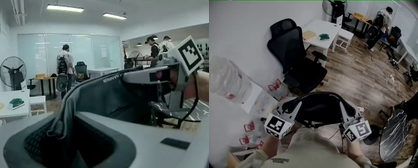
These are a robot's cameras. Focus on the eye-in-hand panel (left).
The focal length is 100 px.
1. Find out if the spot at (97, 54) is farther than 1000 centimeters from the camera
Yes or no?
no
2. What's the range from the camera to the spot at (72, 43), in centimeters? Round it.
Maybe 391 centimeters.
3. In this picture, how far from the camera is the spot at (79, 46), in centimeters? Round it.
It's roughly 413 centimeters from the lens.
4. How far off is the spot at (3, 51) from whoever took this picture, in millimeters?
The camera is 1655 millimeters from the spot at (3, 51).
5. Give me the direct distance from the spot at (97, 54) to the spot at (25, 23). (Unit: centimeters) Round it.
Estimated: 353 centimeters.
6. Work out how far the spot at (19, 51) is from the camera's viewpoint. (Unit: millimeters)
Somewhere near 2587 millimeters.
